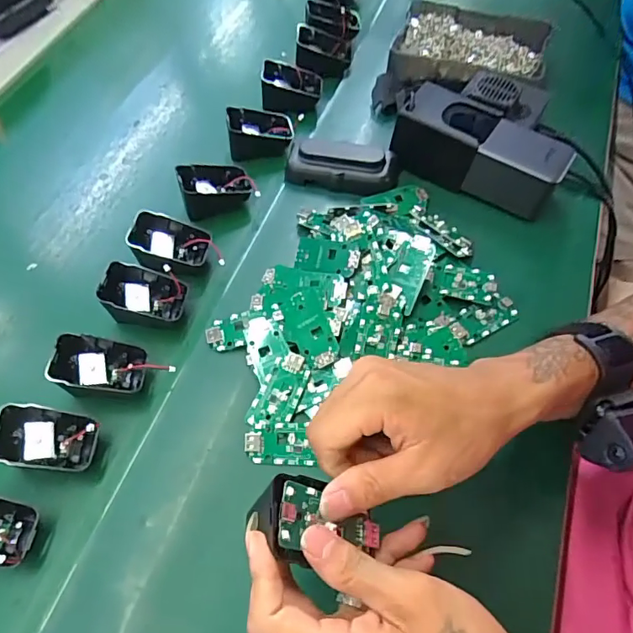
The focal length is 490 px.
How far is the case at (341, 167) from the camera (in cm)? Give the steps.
Opposite edges: (288, 157), (397, 175)
Physical size: about 11.1 cm
Size in the image = sqrt((397 - 288)^2 + (175 - 157)^2) = 110 px
Depth = focal length * physical size / size in the image = 490 * 11.1 / 110 = 49.4 cm
